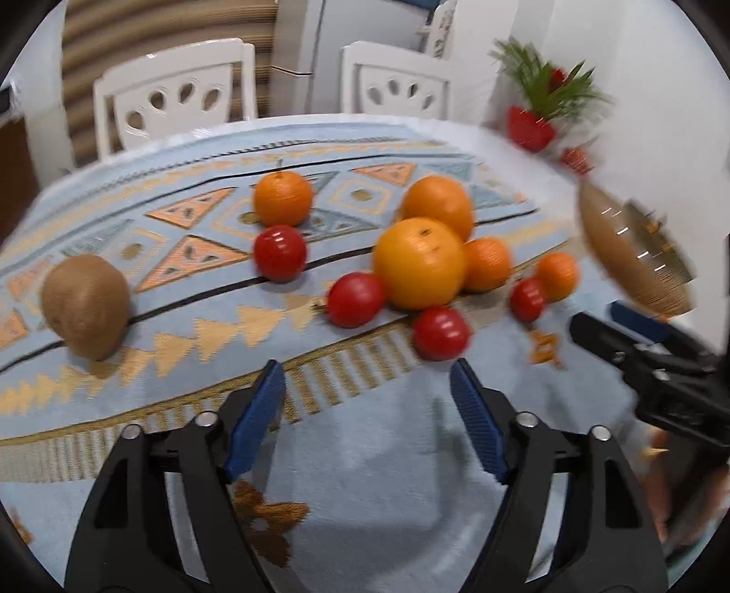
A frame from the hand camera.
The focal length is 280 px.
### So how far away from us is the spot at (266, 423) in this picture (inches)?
3.6

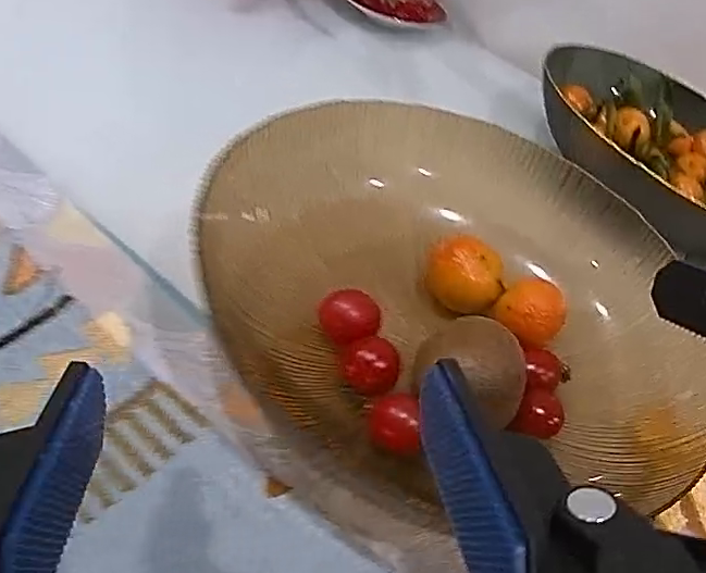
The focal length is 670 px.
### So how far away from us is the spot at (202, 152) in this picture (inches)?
16.6

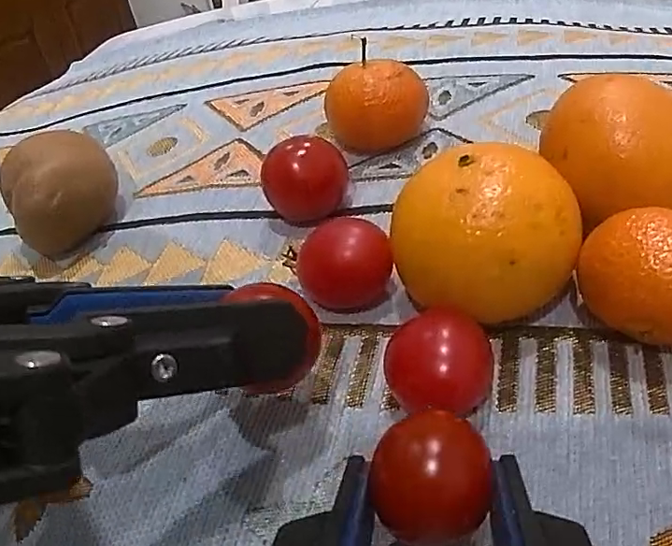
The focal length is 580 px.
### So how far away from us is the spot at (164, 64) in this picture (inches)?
16.0

